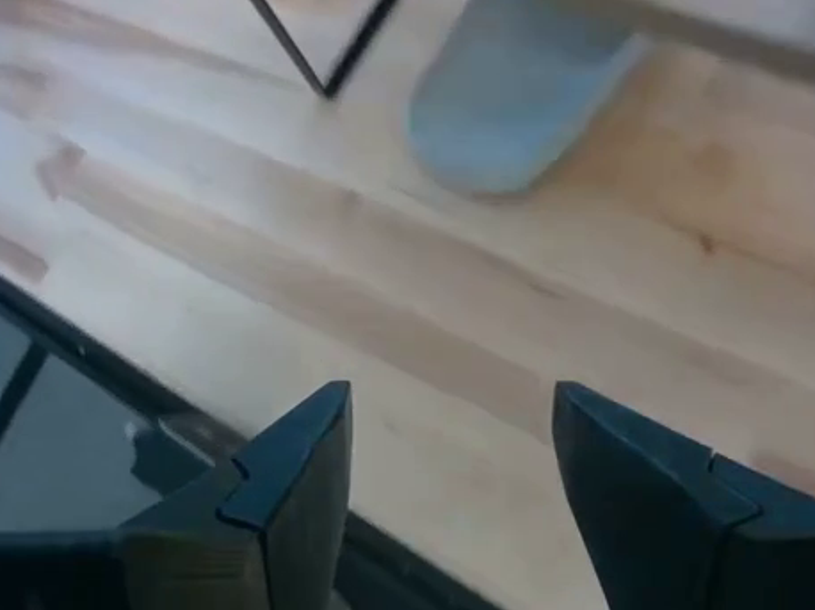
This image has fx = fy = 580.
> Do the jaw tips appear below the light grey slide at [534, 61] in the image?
Yes.
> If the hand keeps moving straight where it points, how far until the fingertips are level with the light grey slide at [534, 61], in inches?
8.0 in.
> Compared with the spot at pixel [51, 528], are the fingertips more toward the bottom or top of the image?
Top.
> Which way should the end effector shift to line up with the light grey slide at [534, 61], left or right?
Right.
